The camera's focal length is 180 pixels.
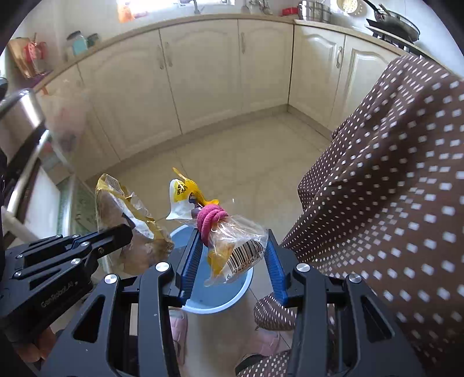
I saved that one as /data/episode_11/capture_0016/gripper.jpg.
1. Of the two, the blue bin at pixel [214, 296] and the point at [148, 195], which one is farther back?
The point at [148, 195]
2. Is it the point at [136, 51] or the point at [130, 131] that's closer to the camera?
The point at [136, 51]
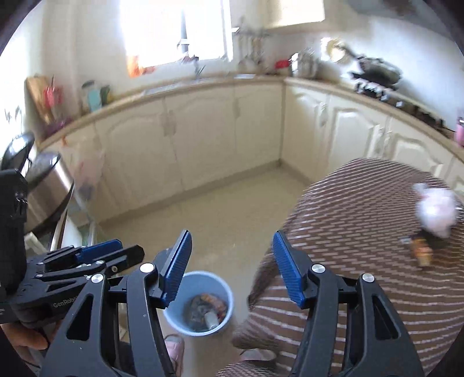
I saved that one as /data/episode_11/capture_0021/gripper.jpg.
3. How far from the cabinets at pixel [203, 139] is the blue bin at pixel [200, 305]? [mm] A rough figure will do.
~927 millimetres
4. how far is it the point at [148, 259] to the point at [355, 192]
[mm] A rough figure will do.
~1033 millimetres
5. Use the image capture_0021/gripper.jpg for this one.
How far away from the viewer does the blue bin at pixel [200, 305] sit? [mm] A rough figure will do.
~647 millimetres
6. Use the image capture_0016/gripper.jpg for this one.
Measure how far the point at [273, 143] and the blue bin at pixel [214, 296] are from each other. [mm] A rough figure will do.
~898 millimetres
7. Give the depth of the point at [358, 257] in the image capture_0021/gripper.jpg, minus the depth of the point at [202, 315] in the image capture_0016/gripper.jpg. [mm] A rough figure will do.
-375 millimetres
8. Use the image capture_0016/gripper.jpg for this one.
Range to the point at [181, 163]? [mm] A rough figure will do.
~990 millimetres
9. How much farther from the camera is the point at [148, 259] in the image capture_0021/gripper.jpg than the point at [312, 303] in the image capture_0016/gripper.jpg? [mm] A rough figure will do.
851 millimetres
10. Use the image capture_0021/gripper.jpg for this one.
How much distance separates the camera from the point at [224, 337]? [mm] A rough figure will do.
~567 millimetres
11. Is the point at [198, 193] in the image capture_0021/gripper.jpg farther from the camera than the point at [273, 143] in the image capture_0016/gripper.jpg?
Yes
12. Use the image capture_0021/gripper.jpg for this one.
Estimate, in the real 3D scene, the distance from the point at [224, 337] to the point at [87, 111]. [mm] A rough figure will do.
~1600 millimetres
